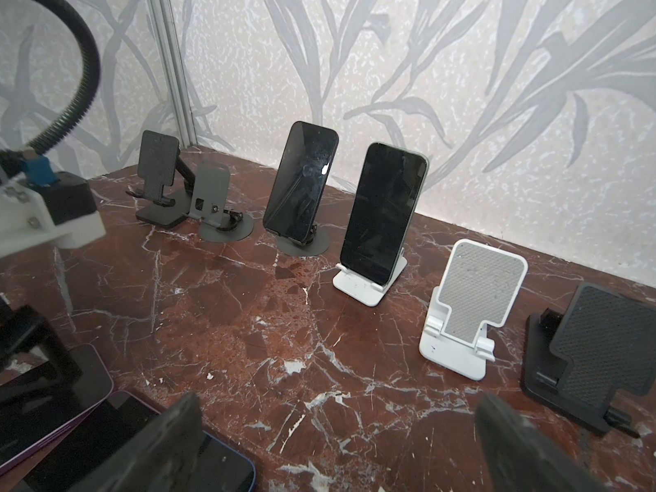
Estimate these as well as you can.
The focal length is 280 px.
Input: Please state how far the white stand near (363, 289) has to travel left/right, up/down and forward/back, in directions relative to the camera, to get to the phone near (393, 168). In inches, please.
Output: 1.1 inches to the right; 5.1 inches up; 2.1 inches back
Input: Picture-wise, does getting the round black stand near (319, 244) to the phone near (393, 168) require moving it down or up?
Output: up
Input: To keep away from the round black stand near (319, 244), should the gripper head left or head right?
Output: right
